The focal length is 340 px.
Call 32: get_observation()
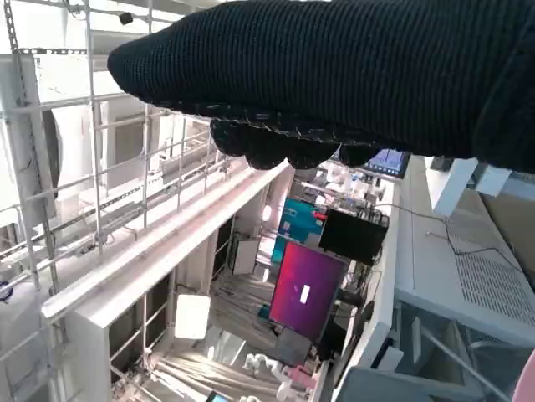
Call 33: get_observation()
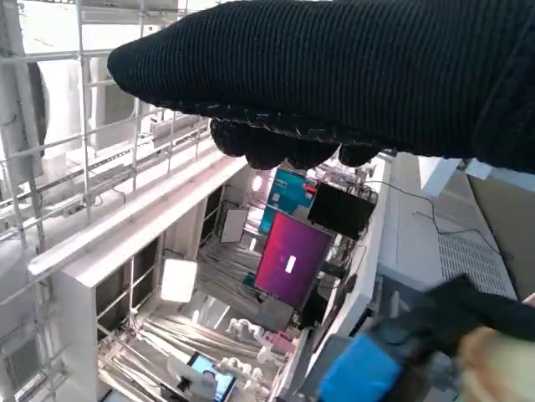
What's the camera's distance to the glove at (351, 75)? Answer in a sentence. The glove at (351, 75) lies at roughly 61 millimetres from the camera.
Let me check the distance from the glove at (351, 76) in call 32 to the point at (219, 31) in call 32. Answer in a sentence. The distance separating the glove at (351, 76) in call 32 and the point at (219, 31) in call 32 is roughly 28 millimetres.
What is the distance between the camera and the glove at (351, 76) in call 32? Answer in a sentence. The camera sees the glove at (351, 76) in call 32 at a depth of 59 millimetres.
